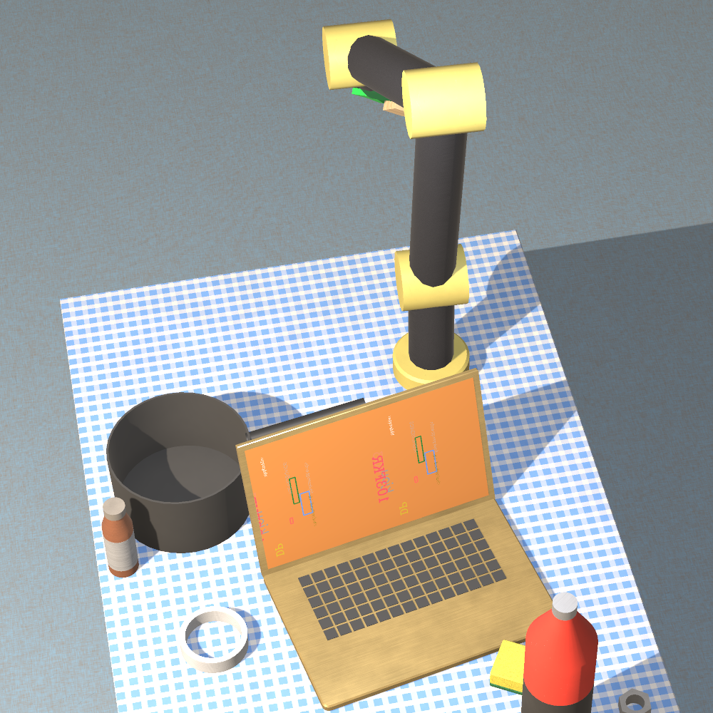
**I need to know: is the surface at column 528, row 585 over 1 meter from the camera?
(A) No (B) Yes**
B

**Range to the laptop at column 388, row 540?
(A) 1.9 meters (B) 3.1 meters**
B

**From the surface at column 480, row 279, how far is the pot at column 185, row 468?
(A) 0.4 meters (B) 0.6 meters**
B

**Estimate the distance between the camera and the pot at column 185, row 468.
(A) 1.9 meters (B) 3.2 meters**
B

